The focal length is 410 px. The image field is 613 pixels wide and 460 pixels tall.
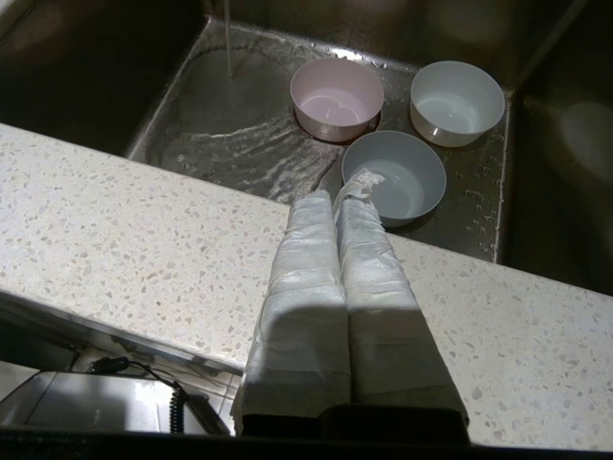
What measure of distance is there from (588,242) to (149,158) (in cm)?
49.5

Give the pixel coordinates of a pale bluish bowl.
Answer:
(400, 172)

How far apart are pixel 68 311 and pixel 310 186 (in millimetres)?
345

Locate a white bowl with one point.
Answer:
[457, 96]

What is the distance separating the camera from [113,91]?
47.7 cm

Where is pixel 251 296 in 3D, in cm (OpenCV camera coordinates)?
(-3.0, 3.6, 22.6)

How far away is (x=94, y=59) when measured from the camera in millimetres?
430

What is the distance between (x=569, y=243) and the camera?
1.255 ft

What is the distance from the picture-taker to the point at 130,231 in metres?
0.237

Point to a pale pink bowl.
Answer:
(337, 99)

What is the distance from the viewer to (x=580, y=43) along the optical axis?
0.468 m

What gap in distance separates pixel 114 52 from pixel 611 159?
0.509 m

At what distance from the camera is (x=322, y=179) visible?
523 mm

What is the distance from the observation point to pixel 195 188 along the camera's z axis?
0.829ft

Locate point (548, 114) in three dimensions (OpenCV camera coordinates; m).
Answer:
(0.286, -0.136, 0.495)

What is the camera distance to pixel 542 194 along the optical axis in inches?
18.04
